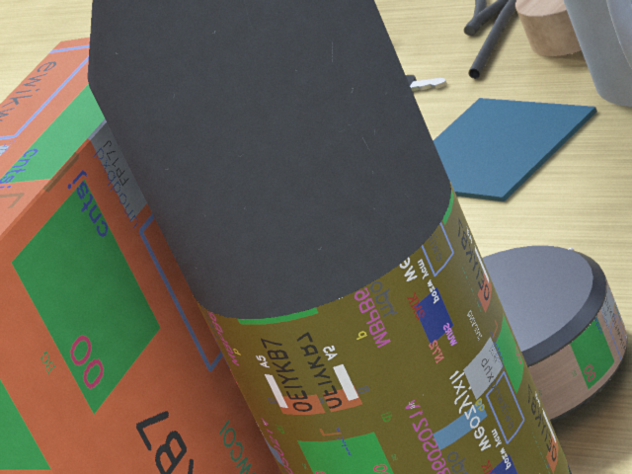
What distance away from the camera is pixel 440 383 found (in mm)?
652

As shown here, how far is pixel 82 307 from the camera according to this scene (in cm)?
64.1

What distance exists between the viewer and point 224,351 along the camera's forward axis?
666 mm

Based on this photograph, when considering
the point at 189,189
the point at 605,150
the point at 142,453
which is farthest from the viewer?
the point at 605,150

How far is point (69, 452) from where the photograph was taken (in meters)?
0.63

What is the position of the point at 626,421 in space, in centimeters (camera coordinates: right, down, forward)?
(11.5, 6.8, 79.2)

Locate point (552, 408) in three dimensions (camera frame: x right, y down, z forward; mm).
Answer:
(89, 64, 800)

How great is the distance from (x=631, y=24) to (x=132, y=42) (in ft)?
1.23

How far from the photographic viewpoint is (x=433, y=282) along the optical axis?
2.107 feet

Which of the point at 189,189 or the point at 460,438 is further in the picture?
the point at 460,438

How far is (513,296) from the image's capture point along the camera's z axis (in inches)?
32.53

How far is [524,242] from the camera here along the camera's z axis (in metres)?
0.93

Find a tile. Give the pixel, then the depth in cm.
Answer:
(505,143), 100.4 cm

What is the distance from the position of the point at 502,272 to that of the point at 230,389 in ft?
0.59

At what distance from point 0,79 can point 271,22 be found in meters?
0.77

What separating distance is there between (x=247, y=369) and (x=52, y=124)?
9.8 cm

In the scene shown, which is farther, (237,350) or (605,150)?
(605,150)

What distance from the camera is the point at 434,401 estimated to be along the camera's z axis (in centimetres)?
65.2
